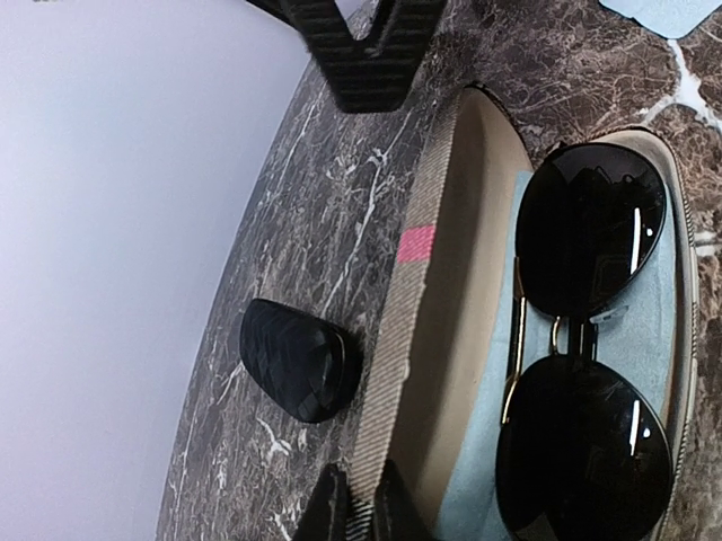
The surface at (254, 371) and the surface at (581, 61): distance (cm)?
29.0 centimetres

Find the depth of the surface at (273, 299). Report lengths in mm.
372 millimetres

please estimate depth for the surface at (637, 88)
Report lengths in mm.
126 millimetres

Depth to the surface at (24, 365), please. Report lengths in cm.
42.8 centimetres

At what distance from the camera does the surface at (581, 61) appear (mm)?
156 millimetres

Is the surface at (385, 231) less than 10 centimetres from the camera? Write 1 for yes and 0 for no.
0

